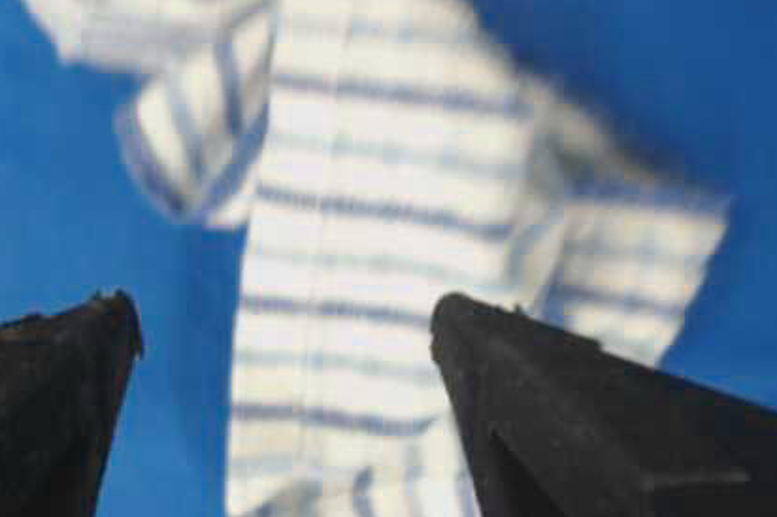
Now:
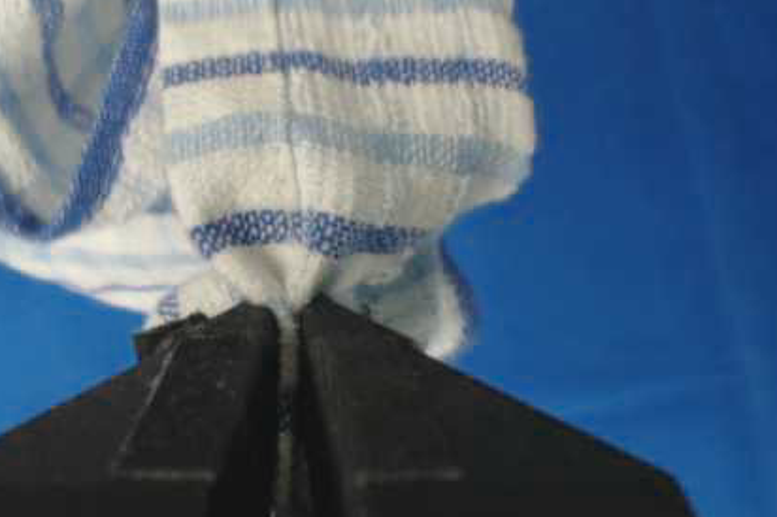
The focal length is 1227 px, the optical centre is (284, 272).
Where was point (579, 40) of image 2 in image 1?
out of view
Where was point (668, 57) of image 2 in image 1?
out of view
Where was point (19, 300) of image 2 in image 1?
[85, 210]
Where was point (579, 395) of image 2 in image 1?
[746, 375]
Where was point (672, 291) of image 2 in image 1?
out of view
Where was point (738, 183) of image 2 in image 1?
out of view
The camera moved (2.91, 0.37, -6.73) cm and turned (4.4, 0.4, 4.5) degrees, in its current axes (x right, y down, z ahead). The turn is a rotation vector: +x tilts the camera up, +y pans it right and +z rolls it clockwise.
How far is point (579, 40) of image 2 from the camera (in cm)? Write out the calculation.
Same point in image 1: out of view, so can't triangulate
Estimated depth ≈ 40.1 cm
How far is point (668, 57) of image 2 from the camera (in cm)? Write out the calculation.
Same point in image 1: out of view, so can't triangulate
Estimated depth ≈ 40.2 cm
